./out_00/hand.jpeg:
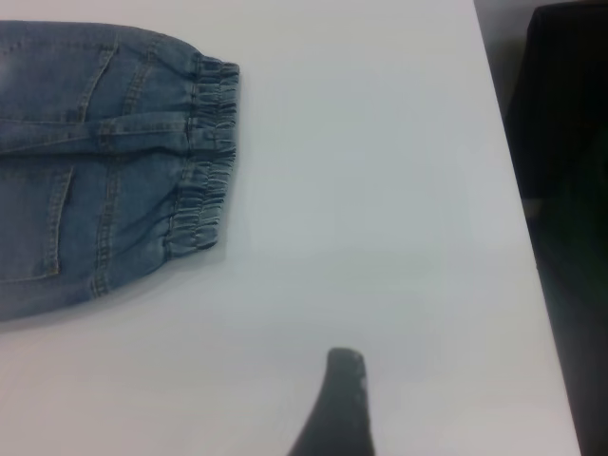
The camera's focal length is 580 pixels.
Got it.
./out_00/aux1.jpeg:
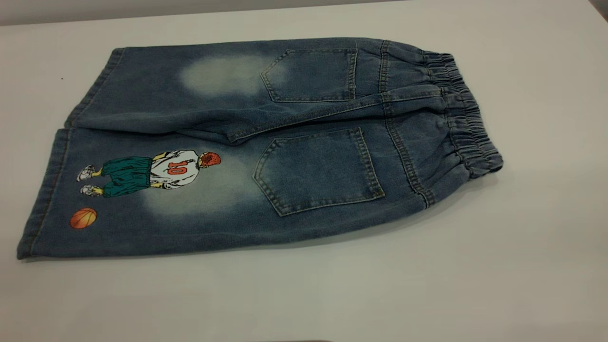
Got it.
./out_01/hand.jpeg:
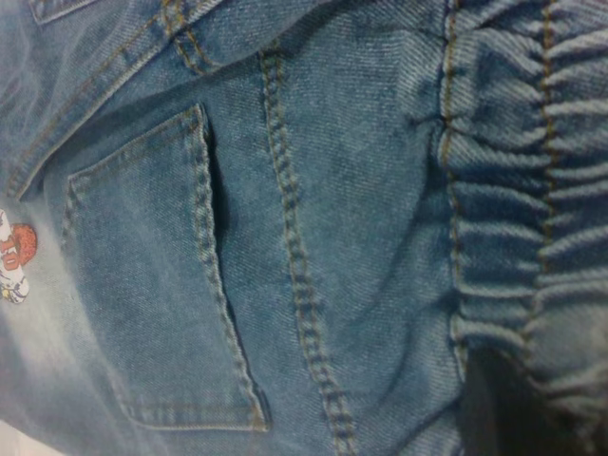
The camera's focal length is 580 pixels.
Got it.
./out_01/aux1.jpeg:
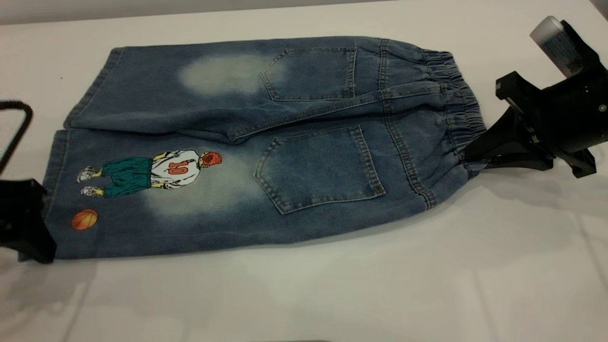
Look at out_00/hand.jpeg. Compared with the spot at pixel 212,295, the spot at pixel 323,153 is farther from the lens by 7 centimeters.
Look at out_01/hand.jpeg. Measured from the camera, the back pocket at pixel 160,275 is 23 centimeters away.
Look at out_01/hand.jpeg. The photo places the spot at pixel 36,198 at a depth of 30 centimeters.
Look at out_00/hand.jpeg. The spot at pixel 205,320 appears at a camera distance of 43 centimeters.
